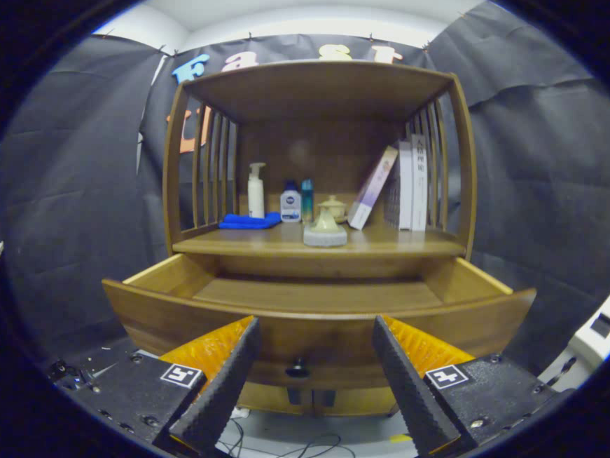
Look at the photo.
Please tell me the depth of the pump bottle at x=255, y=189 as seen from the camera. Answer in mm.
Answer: ~611 millimeters
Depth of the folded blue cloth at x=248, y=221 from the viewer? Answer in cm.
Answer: ~55.7 centimeters
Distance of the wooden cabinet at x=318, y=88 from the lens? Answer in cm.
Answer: ~40.4 centimeters
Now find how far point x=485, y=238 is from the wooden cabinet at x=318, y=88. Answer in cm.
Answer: ~90.4 centimeters
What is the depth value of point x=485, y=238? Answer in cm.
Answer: ~73.0 centimeters
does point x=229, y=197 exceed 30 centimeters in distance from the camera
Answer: yes
